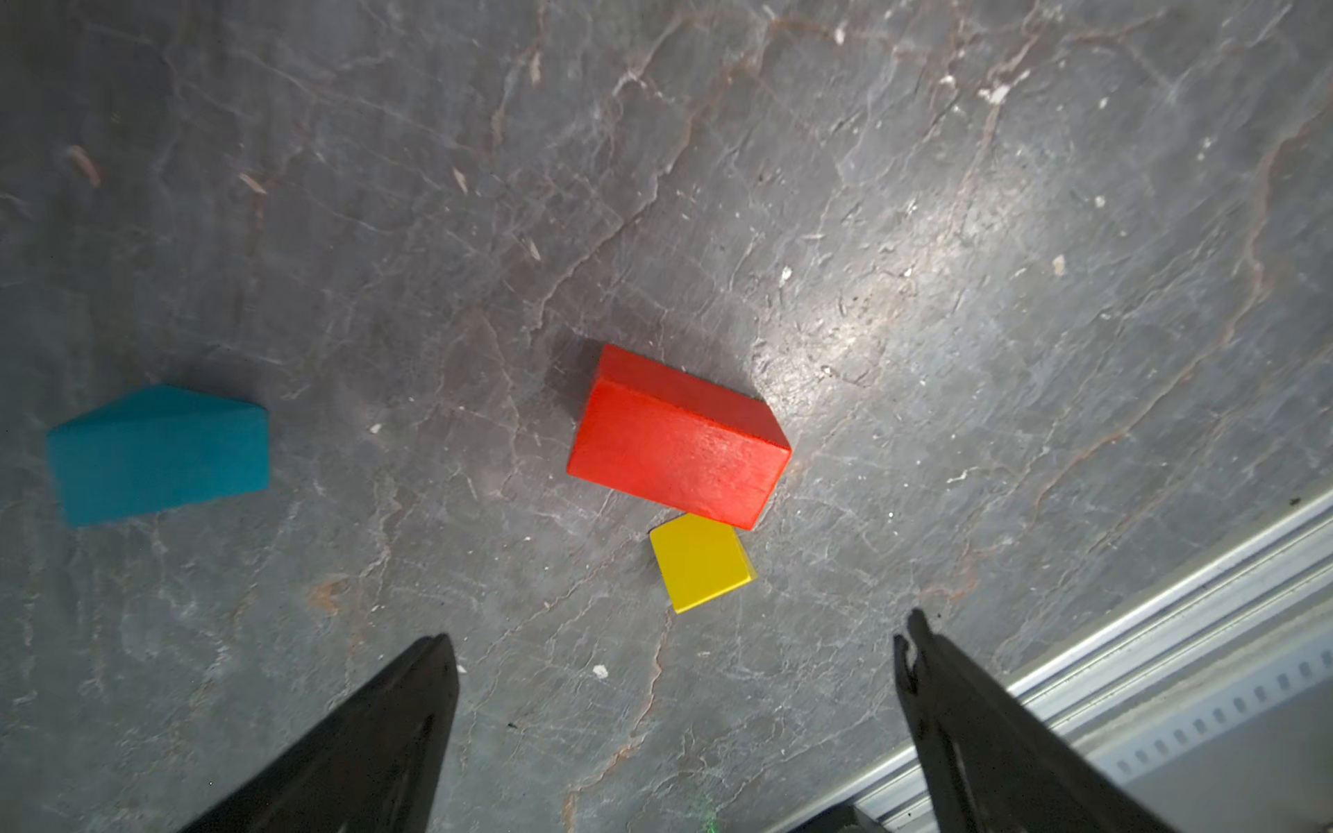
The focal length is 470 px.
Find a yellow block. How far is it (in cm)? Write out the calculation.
Location: (702, 561)
Opposite edges: (661, 573), (739, 539)
Apparent size = √((739 - 661)² + (573 - 539)²) = 85 px
True size ≈ 3.1 cm
Depth = focal length × true size / apparent size = 470 × 3.1 / 85 = 17.1 cm
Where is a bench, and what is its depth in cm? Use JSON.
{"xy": [938, 252], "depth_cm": 14.3}
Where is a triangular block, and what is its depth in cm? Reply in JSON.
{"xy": [158, 450], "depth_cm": 13.1}
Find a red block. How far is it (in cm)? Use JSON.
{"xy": [677, 439], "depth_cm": 13.2}
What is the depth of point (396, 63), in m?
0.115
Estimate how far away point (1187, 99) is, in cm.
13.1
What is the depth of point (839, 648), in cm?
20.9
